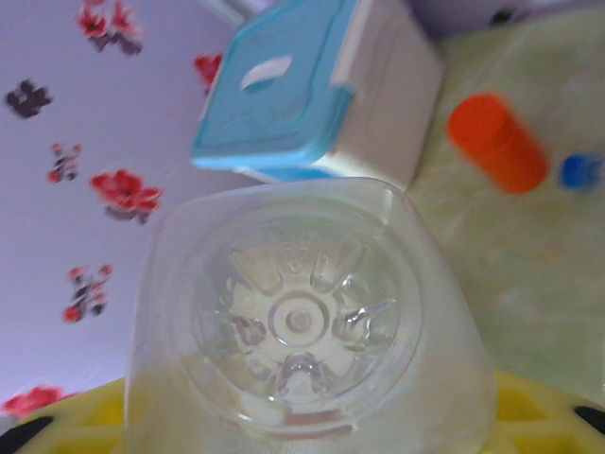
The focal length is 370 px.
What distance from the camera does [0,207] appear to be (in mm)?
547

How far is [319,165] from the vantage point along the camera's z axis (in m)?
0.392

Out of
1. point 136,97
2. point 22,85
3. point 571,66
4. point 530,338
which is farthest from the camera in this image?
point 136,97

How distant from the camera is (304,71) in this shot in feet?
1.292

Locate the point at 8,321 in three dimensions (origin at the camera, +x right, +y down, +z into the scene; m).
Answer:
(-0.476, 0.150, 0.583)

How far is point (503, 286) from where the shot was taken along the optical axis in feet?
1.156

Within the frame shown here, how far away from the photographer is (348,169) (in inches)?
15.76

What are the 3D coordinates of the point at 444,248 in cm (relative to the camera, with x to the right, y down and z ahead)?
(15.6, 2.3, 41.0)

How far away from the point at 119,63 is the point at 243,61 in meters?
0.221

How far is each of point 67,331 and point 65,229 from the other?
0.600 ft

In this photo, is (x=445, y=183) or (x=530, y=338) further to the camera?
(x=445, y=183)

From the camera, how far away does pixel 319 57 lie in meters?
0.384

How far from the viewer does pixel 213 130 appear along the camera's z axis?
537mm

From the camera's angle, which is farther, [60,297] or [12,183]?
[60,297]

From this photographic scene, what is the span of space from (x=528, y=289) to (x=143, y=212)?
606 mm

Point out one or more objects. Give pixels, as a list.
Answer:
- clear bottle [302, 312]

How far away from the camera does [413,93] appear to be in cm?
43.5

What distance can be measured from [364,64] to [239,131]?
185 mm
